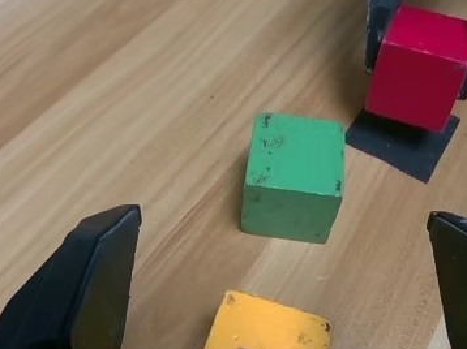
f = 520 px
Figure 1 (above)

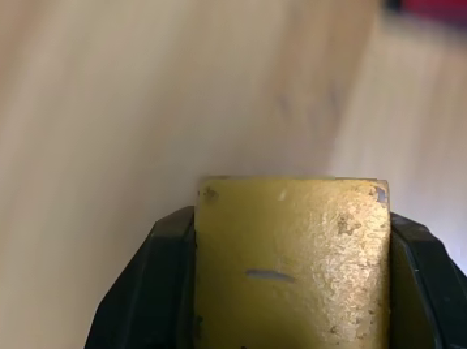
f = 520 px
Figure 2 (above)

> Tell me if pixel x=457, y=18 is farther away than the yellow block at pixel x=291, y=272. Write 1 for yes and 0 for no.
1
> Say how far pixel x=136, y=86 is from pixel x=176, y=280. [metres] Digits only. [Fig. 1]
0.120
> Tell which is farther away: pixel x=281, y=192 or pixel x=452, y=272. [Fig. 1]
pixel x=281, y=192
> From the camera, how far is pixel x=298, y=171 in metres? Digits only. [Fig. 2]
0.191
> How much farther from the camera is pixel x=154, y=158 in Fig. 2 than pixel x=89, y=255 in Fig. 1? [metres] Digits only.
0.107
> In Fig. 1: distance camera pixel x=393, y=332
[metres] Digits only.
0.202
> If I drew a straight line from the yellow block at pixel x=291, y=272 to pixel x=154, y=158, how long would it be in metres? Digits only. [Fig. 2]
0.108
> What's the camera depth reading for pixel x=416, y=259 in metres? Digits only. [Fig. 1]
0.223
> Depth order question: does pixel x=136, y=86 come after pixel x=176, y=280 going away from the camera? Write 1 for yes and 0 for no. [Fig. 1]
1
